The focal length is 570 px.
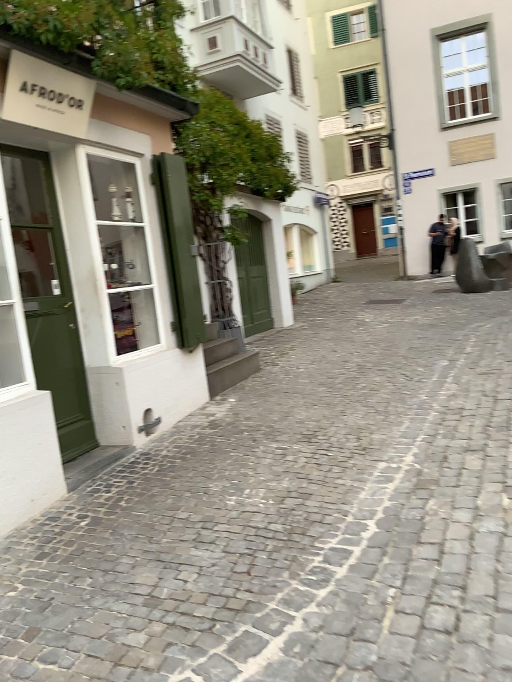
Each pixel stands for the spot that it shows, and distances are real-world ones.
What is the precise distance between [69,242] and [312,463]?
2.39 m

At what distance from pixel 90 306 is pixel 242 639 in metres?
2.92

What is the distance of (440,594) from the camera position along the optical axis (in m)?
2.25

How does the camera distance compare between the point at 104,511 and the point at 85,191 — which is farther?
the point at 85,191

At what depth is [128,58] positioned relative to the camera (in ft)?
12.7

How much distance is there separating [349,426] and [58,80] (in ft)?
10.6

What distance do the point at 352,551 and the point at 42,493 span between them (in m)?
1.94

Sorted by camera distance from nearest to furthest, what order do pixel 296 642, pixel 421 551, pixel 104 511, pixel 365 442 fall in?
pixel 296 642, pixel 421 551, pixel 104 511, pixel 365 442

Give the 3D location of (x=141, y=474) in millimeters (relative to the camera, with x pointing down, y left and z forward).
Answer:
(918, 784, 3859)

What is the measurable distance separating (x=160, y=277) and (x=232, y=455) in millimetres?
1748

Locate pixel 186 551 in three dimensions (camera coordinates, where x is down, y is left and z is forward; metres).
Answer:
(1.05, 0.35, 2.80)

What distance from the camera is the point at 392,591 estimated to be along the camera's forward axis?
2.31 metres

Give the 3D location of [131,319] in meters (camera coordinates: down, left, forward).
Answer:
(-0.16, 1.06, 4.80)

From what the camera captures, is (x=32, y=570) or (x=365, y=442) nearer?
(x=32, y=570)

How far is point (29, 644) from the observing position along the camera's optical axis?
7.30ft

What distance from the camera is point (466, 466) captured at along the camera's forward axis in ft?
11.4

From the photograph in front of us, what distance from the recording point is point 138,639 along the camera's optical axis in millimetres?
2184

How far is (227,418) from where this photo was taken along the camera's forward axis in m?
4.91

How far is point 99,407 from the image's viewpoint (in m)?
4.39

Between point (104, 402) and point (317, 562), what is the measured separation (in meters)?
2.34

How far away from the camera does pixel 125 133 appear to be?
4.49 m

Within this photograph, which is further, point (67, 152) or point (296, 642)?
point (67, 152)

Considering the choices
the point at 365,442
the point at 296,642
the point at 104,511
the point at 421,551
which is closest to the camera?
the point at 296,642
